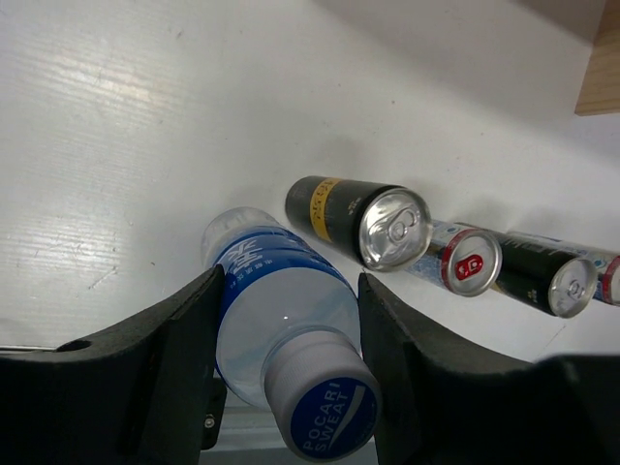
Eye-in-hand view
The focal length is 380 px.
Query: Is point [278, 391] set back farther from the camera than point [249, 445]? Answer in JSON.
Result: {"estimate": false}
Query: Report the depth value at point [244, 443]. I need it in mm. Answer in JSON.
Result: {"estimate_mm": 389}
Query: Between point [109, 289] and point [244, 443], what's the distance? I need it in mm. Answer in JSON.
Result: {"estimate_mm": 209}
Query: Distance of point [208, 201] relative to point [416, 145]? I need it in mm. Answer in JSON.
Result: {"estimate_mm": 222}
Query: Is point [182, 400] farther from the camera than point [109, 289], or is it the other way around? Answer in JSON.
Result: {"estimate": "point [109, 289]"}
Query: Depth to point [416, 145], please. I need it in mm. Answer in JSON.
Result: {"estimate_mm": 402}
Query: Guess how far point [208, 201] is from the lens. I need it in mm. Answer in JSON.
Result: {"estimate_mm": 336}
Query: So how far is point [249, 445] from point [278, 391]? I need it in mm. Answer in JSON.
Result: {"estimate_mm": 340}
